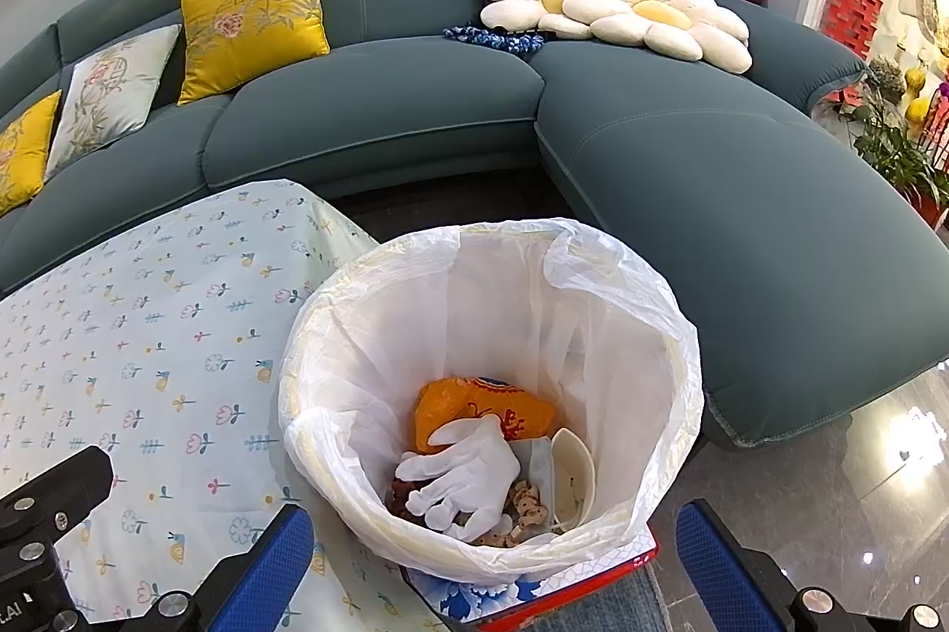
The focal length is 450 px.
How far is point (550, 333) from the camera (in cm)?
38.0
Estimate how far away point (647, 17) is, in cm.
86.6
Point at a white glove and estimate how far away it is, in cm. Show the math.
Pixel: (478, 471)
Edge pixels: (406, 506), (515, 456)
Size in pixels = sqrt((515 - 406)^2 + (506 - 456)^2) = 120 px
Actual size: about 10.5 cm
Depth = focal length * actual size / size in pixels = 450 * 10.5 / 120 = 39.4 cm
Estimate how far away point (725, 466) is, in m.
0.735
